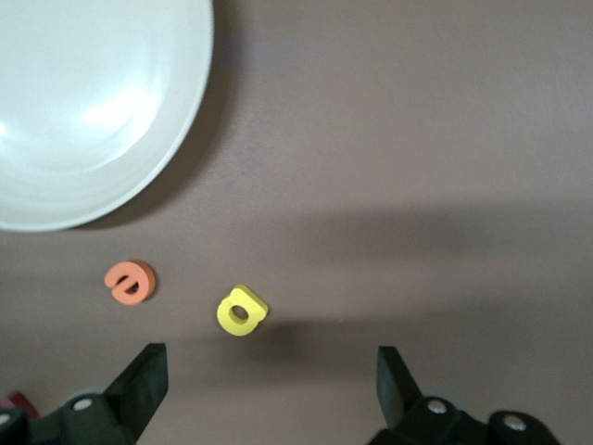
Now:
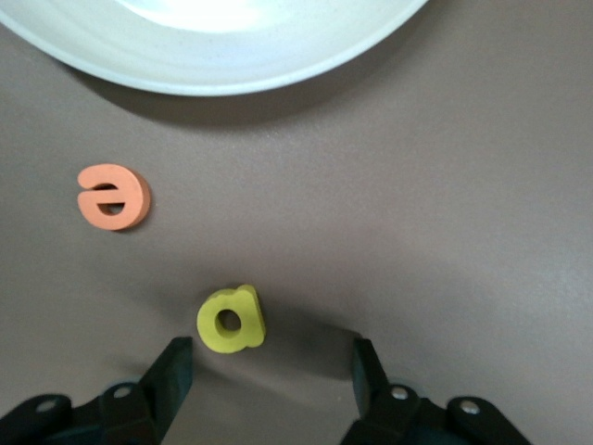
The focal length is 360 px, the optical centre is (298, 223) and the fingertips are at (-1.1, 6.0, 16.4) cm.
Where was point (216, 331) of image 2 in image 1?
[234, 322]
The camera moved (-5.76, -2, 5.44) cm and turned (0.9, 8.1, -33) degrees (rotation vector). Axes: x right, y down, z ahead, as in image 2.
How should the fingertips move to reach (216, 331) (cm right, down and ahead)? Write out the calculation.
In image 1: (234, 322)
Lens distortion: small
Without the rotation = (234, 322) rotated by (-0.9, -8.1, 33) degrees = (134, 264)
Shift in x = 134 − 216 = -82 px
Pixels from centre = 134 − 298 = -164 px
Depth = (focal length × move right − pixels from centre × move ahead) ÷ shift = (360 × (-5.76) − (-164) × 5.44) ÷ (-82) = (-2073.6 − (-892.16)) ÷ (-82) = -1181.44 ÷ (-82) = 14.4 cm
Right of the camera = (x − centre x) × depth ÷ focal length = (216 − 298) × 14.4 ÷ 360 = -3.3 cm
Down from the camera = (y − centre y) × depth ÷ focal length = (331 − 223) × 14.4 ÷ 360 = 4.3 cm
From the fingertips = (right, down, depth) − fingertips = (-3.3, 4.3, 14.4) − (-1.1, 6.0, 16.4) = (-2.2, -1.7, -2.0) cm
Between the fingers? no
